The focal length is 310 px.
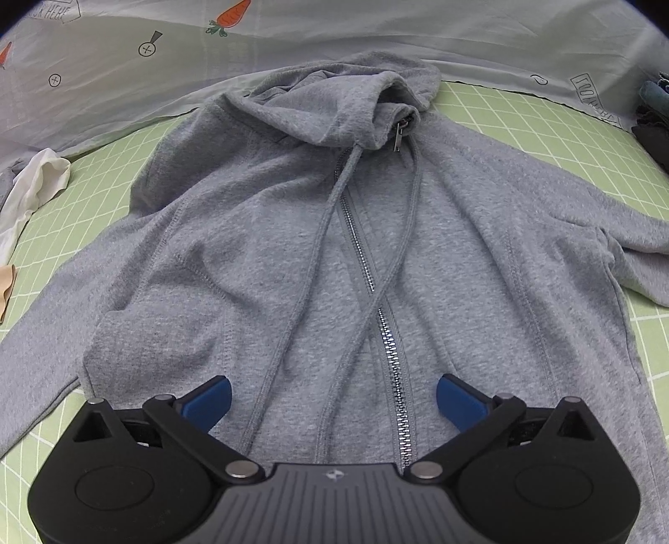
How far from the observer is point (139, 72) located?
30.3cm

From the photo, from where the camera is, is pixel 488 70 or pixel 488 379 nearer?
pixel 488 379

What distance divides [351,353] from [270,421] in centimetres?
5.2

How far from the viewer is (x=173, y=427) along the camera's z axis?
0.074m

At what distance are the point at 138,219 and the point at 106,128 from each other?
0.344m

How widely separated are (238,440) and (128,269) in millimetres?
140

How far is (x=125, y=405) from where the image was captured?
5.97 inches

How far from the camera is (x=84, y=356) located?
13.8 centimetres

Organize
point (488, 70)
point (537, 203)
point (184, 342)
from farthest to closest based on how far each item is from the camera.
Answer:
point (488, 70) > point (537, 203) > point (184, 342)

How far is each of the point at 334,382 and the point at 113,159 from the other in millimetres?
438

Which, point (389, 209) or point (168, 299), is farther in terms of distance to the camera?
point (389, 209)

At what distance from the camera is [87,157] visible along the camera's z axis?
14.03 inches

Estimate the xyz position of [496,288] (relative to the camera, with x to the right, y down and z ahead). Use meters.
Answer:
(0.095, -0.010, 0.164)

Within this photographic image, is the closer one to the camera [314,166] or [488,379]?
[488,379]

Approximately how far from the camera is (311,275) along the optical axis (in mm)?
160

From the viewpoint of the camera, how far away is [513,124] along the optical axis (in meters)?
0.267

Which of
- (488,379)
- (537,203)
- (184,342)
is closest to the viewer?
(488,379)

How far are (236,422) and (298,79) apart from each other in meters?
0.349

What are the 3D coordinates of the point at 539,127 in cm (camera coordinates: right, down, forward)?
(24.5, -21.1, 26.6)

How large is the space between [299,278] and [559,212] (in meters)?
0.198

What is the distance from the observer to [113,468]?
50 millimetres

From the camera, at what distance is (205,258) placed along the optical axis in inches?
6.85

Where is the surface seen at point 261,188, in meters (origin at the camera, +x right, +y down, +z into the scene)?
(-0.047, -0.076, 0.191)
